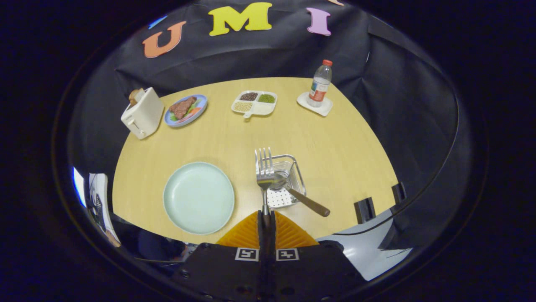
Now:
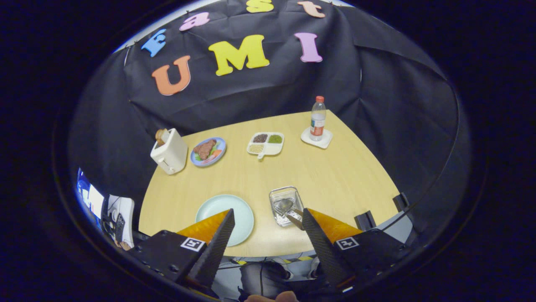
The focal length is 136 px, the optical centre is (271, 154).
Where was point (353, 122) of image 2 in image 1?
[350, 99]
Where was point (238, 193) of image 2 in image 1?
[215, 160]
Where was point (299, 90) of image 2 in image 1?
[299, 56]
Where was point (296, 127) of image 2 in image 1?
[292, 90]
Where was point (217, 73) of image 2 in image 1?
[211, 33]
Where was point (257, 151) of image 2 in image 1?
[244, 109]
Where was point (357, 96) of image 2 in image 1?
[360, 75]
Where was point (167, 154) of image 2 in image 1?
[138, 115]
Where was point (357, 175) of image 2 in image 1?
[359, 152]
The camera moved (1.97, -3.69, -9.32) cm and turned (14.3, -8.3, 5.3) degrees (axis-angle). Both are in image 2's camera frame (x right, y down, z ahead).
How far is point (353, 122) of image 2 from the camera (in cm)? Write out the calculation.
Match in image 1: (350, 99)
Lens distortion: too large to triangulate
Estimated depth ≈ 97.2 cm
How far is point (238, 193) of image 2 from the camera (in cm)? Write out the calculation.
Match in image 1: (215, 160)
Lens distortion: too large to triangulate
Estimated depth ≈ 43.8 cm
